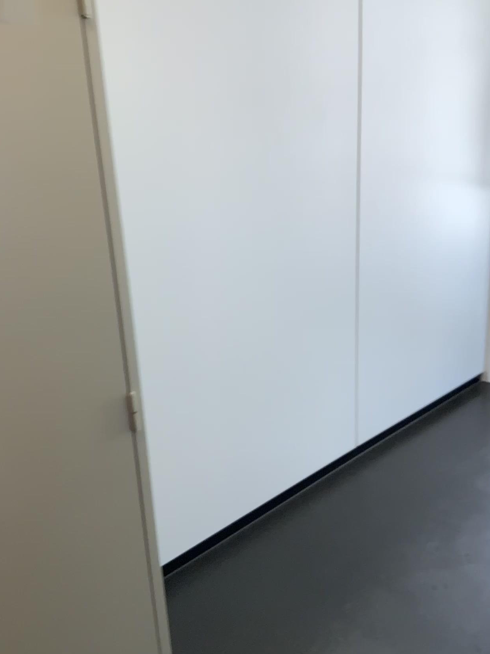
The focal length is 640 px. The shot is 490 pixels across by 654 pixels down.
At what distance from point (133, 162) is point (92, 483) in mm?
889

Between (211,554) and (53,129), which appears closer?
(53,129)

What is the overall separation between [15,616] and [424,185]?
2.31 meters

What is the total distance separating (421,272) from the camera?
116 inches

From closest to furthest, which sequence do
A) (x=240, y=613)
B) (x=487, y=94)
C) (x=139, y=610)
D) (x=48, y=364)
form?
(x=48, y=364) < (x=139, y=610) < (x=240, y=613) < (x=487, y=94)

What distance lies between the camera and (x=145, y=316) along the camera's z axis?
75.6 inches

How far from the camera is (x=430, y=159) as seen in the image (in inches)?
110

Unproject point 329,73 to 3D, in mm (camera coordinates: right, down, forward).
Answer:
(303, -906, 2246)

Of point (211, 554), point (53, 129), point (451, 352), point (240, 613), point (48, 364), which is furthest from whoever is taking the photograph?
point (451, 352)

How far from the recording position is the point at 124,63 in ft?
5.21

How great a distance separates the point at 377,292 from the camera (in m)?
2.73

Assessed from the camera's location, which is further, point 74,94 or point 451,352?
point 451,352

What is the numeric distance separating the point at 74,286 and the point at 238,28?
1.15 metres

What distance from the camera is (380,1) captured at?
2323mm

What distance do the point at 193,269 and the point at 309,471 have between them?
111cm

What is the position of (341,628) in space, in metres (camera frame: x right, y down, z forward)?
(0.30, 0.93, 1.99)

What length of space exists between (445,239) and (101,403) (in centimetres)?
220

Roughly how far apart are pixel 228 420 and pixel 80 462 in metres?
1.03

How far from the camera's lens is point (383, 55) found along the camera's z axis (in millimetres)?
2417

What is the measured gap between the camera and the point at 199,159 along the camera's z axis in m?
1.94

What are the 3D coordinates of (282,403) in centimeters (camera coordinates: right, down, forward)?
(14, 29, 247)

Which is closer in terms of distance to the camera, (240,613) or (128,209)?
(128,209)

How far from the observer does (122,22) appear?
5.30ft
